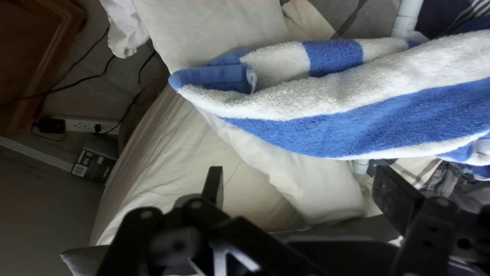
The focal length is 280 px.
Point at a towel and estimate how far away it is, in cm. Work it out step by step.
Pixel: (380, 98)
Edges: (329, 40), (329, 158)
Apparent size = 158 − 40 = 118 px
Physical size ≈ 13.9 cm
Distance from the camera = focal length × physical size ÷ apparent size = 280 × 13.9 ÷ 118 = 33.0 cm
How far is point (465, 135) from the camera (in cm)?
33.4
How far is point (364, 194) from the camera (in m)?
0.48
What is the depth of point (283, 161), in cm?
36.5
